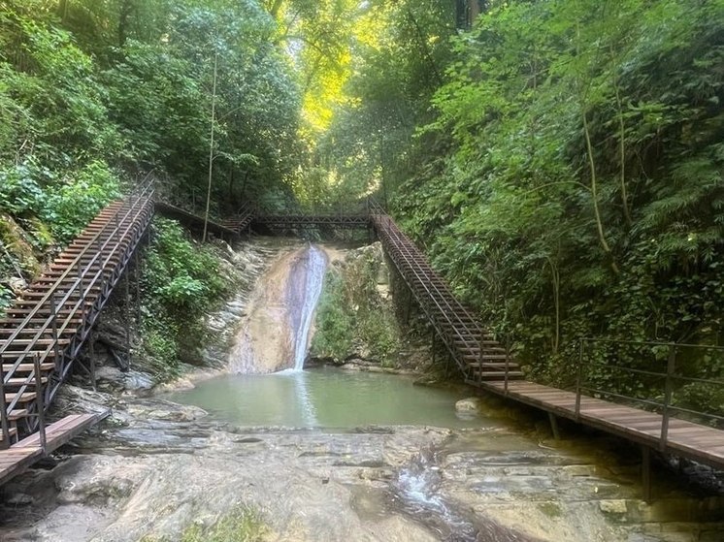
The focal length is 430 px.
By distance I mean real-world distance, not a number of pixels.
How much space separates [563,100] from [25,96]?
13799mm

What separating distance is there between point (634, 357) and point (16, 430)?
27.9 ft

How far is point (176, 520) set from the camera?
4168 millimetres

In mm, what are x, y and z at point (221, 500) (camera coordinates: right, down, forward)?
(-1436, 2355, 4414)

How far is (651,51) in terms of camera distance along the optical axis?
756 cm

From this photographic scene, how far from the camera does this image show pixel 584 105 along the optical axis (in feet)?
25.0

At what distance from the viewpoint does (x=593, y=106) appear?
844 centimetres

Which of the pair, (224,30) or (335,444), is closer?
(335,444)

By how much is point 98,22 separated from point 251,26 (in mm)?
6517

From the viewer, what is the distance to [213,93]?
19.2 m

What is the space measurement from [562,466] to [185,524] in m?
4.44

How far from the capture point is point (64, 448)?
19.3 ft

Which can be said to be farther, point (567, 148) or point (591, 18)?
point (567, 148)

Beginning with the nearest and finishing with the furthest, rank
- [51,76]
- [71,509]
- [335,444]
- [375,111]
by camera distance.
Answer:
1. [71,509]
2. [335,444]
3. [51,76]
4. [375,111]

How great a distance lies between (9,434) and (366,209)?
19570 millimetres

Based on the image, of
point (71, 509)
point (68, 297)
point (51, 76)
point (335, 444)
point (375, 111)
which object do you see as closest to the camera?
point (71, 509)

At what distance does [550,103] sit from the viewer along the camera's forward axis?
8.62m

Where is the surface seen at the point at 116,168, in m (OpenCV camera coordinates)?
(-8.65, -3.63, 15.22)

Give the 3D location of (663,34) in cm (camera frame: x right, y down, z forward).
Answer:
(500, -393, 715)

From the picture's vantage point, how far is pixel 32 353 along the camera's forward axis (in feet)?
18.7

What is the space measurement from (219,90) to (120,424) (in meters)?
17.5

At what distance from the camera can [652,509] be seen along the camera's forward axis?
15.2 feet

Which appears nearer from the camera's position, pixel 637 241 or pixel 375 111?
pixel 637 241
